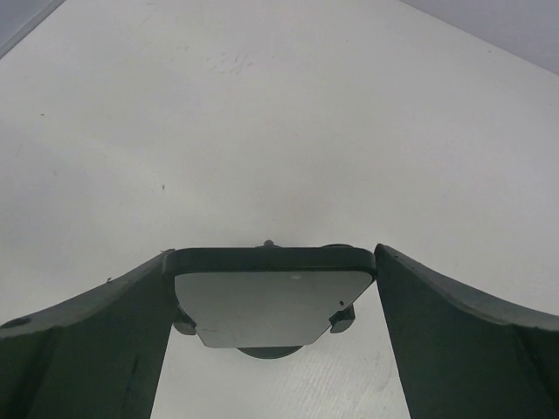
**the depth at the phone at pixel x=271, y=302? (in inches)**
5.4

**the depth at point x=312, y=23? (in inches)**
19.1

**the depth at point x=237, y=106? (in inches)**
17.2

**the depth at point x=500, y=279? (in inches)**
15.2

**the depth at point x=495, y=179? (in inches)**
16.7

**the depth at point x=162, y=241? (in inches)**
14.8

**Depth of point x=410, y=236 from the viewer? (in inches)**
15.6

